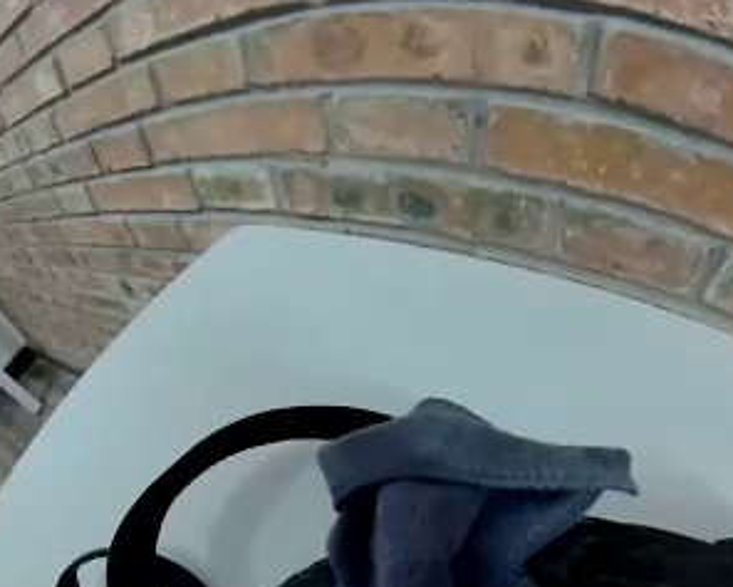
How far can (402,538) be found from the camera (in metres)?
0.081

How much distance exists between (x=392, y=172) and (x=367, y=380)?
17.5 centimetres

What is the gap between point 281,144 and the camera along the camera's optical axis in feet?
1.135

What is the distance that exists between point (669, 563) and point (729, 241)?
0.244 meters

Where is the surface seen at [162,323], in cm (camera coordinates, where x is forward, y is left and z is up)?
(30.7, 17.2, -1.7)

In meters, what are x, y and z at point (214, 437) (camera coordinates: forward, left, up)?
(0.151, 0.068, -0.059)

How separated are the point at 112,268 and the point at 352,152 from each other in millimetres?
544

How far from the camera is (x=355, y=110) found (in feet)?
0.974

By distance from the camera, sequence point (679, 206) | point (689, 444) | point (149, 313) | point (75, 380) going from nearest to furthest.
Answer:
point (689, 444)
point (679, 206)
point (149, 313)
point (75, 380)

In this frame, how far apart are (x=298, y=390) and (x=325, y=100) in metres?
0.224

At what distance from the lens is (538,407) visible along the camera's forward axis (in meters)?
0.196

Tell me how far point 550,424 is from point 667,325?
0.477 feet

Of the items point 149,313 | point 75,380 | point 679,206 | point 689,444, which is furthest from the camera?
point 75,380

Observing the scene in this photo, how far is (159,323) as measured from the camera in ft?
1.008

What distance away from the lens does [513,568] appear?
7.7 centimetres

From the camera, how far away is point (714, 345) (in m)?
0.218

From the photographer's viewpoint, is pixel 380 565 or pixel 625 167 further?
pixel 625 167

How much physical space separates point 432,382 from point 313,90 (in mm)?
243

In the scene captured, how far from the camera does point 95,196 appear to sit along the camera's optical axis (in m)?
0.527

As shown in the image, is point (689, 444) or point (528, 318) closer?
point (689, 444)

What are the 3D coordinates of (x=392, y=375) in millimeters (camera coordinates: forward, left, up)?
(228, -16, -50)

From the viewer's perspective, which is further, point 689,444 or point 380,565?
point 689,444

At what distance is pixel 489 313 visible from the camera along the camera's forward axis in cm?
26.3
